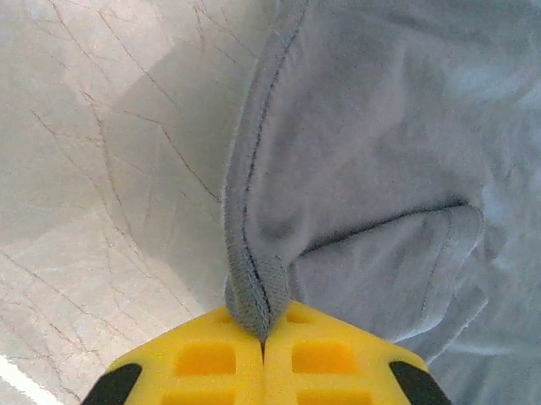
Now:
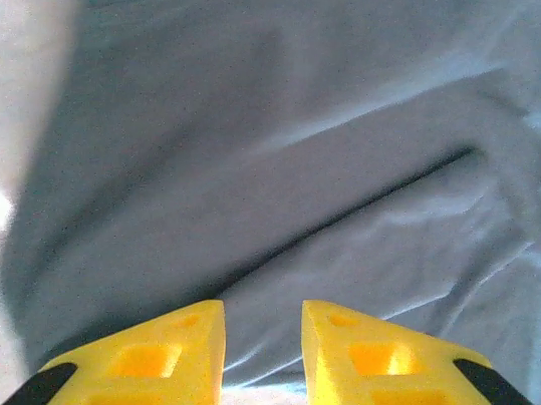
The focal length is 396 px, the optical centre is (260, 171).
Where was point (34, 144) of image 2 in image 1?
[136, 88]
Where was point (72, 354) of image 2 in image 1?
on the gripper
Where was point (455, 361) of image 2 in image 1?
on the gripper
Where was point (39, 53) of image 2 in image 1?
[161, 0]
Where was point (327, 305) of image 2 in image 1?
on the gripper
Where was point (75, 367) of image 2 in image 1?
on the gripper
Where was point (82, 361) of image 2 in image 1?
on the gripper
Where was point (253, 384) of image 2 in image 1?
hidden
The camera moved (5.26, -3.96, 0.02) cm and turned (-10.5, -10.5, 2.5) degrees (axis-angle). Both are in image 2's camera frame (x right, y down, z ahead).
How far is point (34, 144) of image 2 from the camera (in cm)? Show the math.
Match in image 1: (136, 88)
Lens distortion: small
Without the rotation = (136, 88) rotated by (10.5, 10.5, -2.5) degrees = (203, 18)
Shift in x = 203 - 34 = 169 px
Pixels from centre = 203 - 260 = -57 px
Depth = (focal length * move right - pixels from centre * move ahead) / shift = (396 * 5.26 - (-57) * 0.02) / 169 = (2082.96 - (-1.14)) / 169 = 2084.1 / 169 = 12.3 cm
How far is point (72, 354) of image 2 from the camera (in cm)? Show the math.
Match in image 1: it moves with the camera, so can't triangulate
Depth by eye: about 6.6 cm
